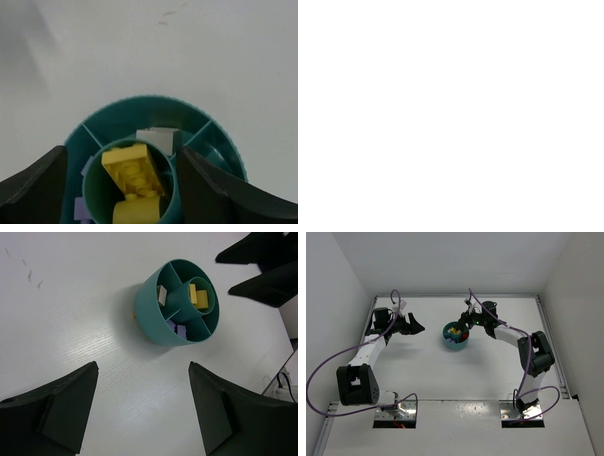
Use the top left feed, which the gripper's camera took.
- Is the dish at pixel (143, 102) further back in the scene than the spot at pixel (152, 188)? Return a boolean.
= true
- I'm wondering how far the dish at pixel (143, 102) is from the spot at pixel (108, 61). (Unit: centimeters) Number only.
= 15.3
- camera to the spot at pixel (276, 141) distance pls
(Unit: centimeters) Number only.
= 29.0
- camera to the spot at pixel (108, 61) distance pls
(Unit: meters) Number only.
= 0.376
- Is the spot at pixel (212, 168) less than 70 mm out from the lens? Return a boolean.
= false
